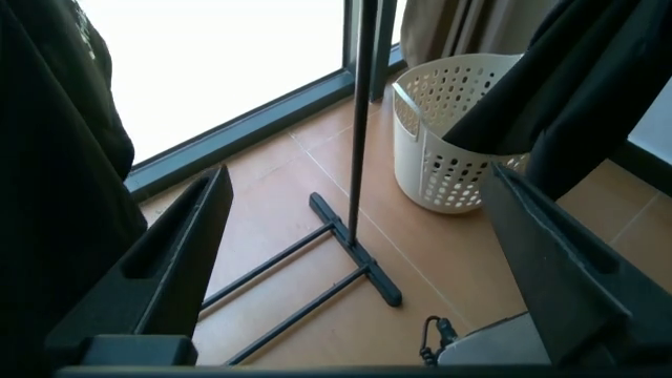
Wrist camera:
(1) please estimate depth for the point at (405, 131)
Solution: roughly 76 centimeters
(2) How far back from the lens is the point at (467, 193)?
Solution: roughly 79 centimeters
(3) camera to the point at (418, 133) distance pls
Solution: roughly 71 centimeters
